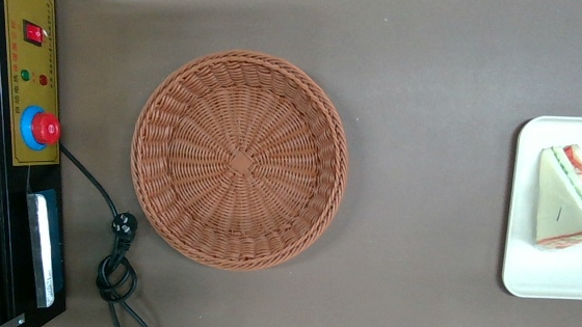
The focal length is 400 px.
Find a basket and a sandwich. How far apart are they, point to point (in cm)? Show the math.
Basket: at (240, 153), depth ≈ 57.7 cm
Sandwich: at (575, 215), depth ≈ 51.7 cm
Difference across the image ≈ 44.8 cm
Depth difference = 57.7 − 51.7 = 6.0 cm
Distance = √(difference across the image² + depth difference²) = √(44.8² + 6.0²) = 45.2 cm
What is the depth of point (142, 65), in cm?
57.7
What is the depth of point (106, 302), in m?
0.629
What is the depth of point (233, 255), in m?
0.566
